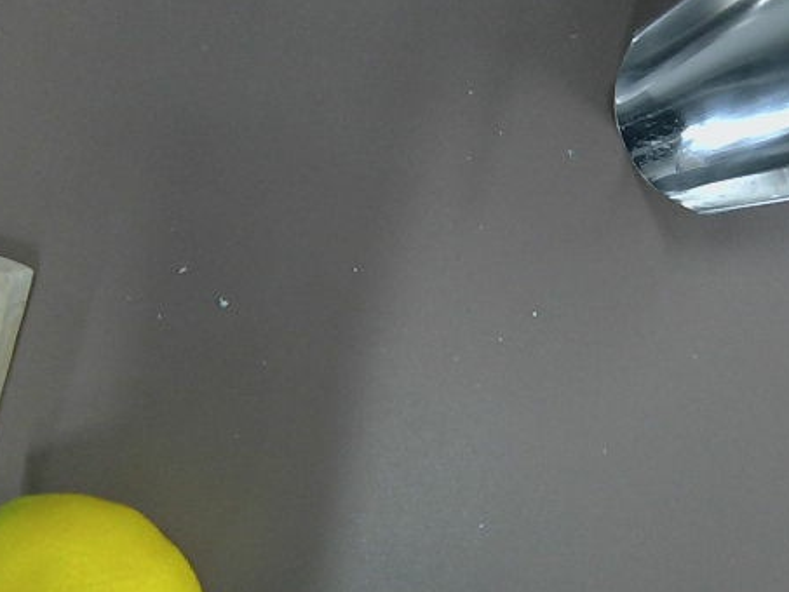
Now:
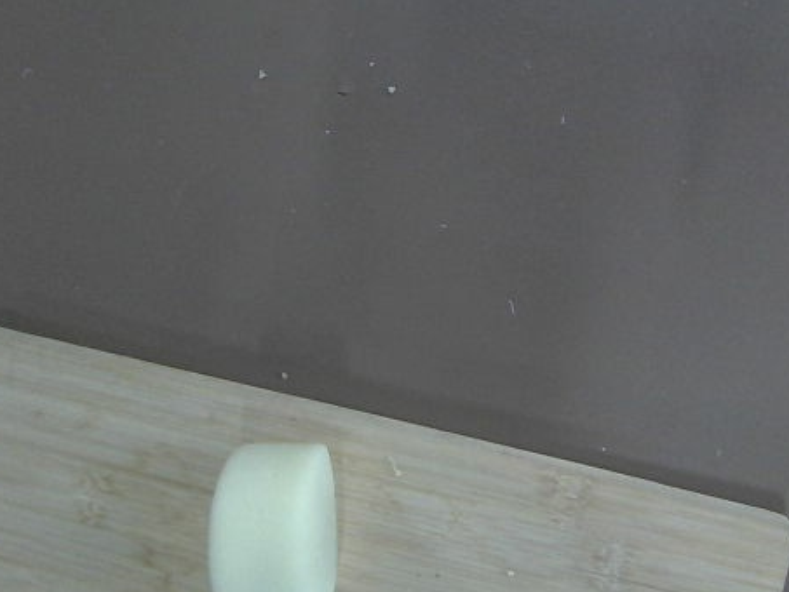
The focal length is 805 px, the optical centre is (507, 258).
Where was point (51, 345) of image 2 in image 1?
out of view
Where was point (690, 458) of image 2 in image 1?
out of view
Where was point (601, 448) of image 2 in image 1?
out of view
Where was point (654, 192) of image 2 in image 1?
out of view
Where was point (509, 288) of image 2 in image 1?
out of view
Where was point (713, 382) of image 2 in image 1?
out of view
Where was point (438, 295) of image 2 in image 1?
out of view
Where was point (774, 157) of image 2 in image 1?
out of view
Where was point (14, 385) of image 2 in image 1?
out of view
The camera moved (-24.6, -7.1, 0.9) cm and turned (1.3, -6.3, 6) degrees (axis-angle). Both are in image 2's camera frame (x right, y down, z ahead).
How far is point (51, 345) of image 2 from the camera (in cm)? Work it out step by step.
In image 1: out of view, so can't triangulate
Depth by eye ~ 30.9 cm
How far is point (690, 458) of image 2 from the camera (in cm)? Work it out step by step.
In image 1: out of view, so can't triangulate
Depth by eye ~ 30.9 cm
